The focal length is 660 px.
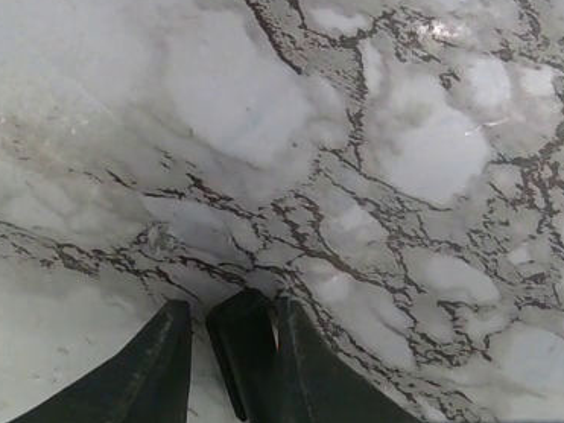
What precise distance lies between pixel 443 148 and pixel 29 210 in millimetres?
88

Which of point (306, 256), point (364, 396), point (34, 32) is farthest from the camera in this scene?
point (306, 256)

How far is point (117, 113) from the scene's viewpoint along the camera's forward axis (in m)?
0.131

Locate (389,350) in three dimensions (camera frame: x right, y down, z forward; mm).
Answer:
(26, 34, 160)

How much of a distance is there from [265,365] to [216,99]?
6.1cm

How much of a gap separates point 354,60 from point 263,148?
2.5 cm

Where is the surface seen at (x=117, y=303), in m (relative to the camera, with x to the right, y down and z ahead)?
(-0.037, 0.021, 0.147)

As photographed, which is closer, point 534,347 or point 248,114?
point 248,114

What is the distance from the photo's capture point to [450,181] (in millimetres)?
144

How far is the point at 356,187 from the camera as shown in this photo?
142 millimetres

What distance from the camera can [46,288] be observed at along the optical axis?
14.4 cm

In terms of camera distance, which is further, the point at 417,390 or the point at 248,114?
the point at 417,390

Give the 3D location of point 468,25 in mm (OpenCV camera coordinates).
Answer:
(37, -37, 131)

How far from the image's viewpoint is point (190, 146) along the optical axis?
0.135 metres

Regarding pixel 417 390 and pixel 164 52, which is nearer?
pixel 164 52

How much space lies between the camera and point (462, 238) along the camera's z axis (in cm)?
15.0

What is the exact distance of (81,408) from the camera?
83mm

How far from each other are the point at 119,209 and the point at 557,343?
111 mm

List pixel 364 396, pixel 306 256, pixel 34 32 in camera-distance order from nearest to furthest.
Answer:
pixel 364 396
pixel 34 32
pixel 306 256

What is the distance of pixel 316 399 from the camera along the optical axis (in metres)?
0.088

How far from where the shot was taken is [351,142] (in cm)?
13.8

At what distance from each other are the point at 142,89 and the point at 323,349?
6.1 centimetres

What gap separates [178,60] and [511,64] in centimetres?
6.7
